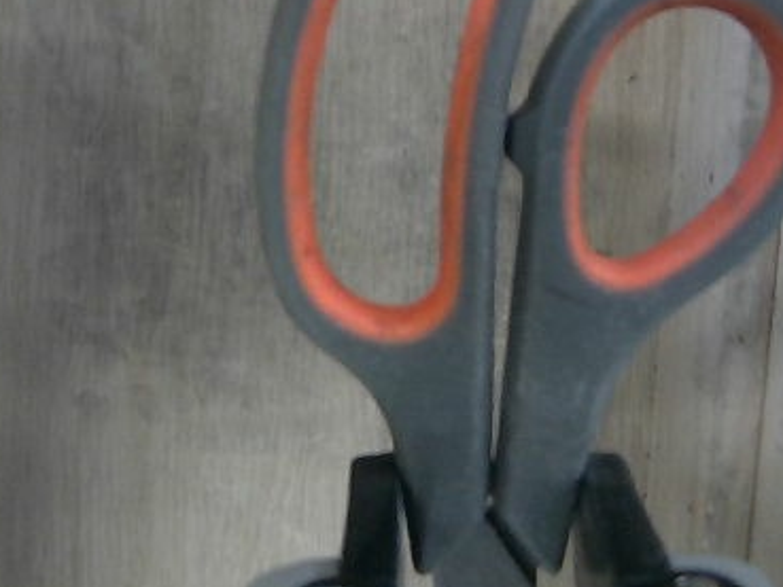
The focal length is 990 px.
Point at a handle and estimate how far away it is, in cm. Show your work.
Position in the image: (421, 352)
Endpoints: (257, 184), (495, 209)
Span in pixels = sqrt((495 - 257)**2 + (209 - 184)**2) = 239 px
True span ~ 3.5 cm
Distance = focal length * true span / span in pixels = 990 * 3.5 / 239 = 14.5 cm
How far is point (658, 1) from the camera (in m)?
0.138
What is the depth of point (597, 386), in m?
0.142
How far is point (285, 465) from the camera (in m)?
0.234
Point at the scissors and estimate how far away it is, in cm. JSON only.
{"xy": [486, 509], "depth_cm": 14.6}
